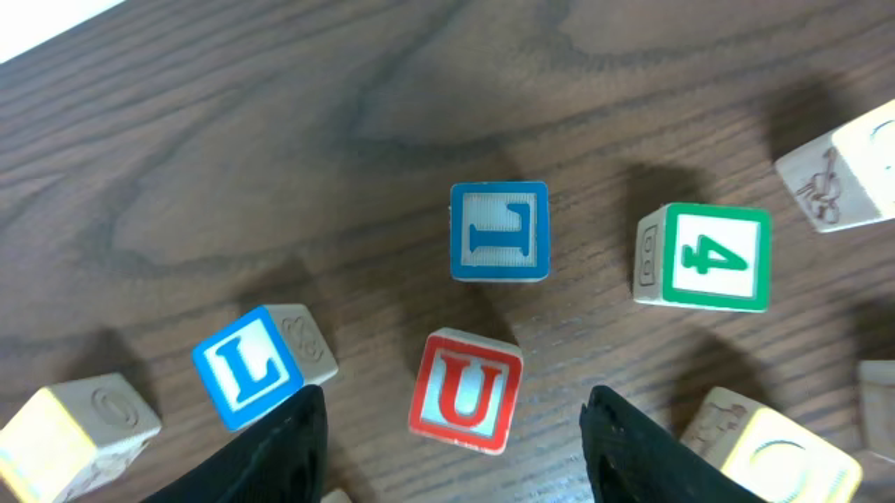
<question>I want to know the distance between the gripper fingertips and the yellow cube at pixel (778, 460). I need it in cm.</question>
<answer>9.9 cm.</answer>
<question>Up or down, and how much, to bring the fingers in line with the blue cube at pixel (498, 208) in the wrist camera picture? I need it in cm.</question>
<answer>2.2 cm up.</answer>
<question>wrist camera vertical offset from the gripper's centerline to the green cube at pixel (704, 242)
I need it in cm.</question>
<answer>1.6 cm up.</answer>
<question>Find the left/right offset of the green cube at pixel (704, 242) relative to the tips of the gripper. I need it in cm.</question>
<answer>7.5 cm to the right.</answer>
